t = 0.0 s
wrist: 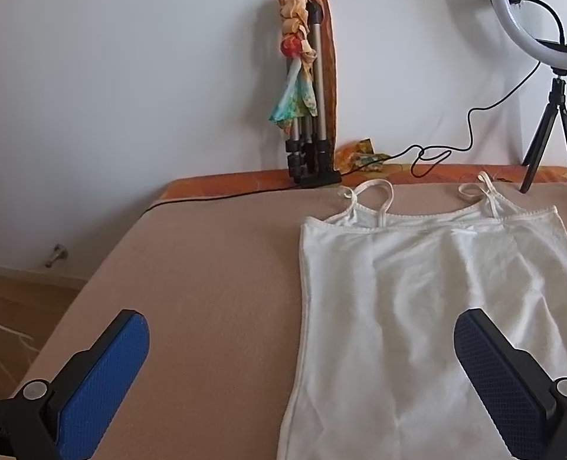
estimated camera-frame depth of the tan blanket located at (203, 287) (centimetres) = 42.1
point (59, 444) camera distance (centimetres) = 5.7
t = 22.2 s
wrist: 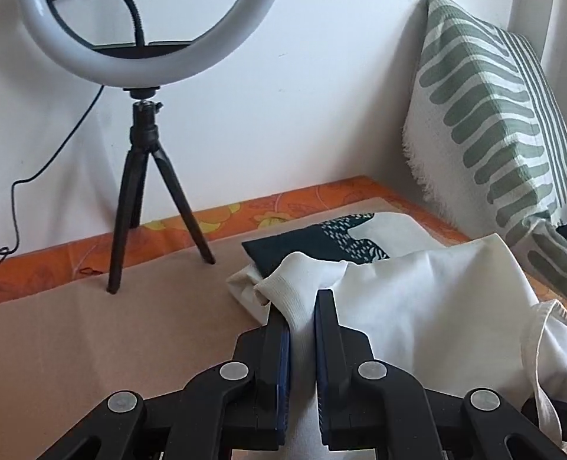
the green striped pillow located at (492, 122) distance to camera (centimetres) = 56.6
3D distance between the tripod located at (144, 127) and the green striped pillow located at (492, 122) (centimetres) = 58.2
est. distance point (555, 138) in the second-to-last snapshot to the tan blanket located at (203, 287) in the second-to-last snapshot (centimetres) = 70.8
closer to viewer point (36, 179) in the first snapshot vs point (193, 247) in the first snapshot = point (193, 247) in the first snapshot
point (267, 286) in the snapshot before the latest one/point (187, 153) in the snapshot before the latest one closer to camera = point (267, 286) in the snapshot before the latest one
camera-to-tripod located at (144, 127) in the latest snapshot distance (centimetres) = 34.3
